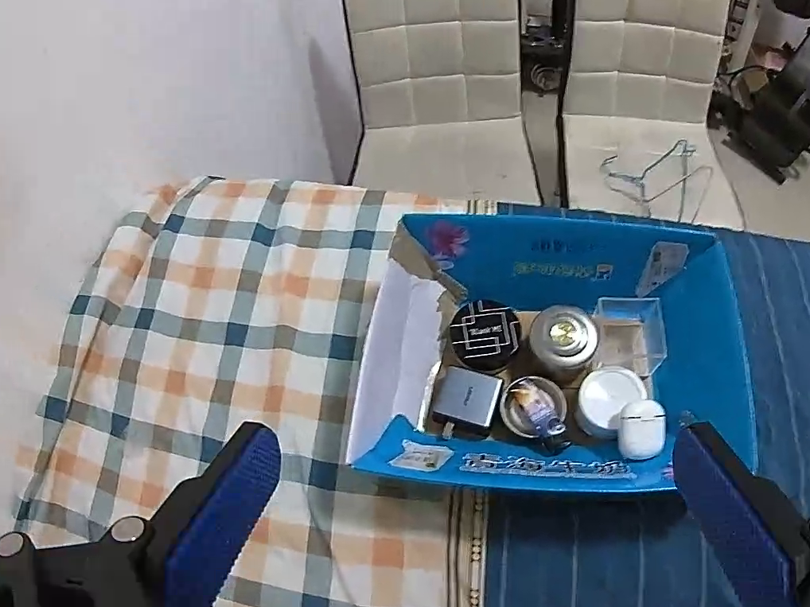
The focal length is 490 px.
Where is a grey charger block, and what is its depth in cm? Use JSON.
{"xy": [465, 398], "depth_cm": 46.4}
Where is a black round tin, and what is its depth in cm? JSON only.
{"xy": [484, 331], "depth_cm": 50.2}
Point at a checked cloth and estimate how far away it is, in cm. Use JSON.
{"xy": [216, 340], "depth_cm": 53.1}
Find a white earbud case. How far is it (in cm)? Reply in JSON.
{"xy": [642, 430], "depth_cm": 40.5}
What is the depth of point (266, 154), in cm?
100.5
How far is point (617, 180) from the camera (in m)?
1.058
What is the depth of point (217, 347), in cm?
52.6
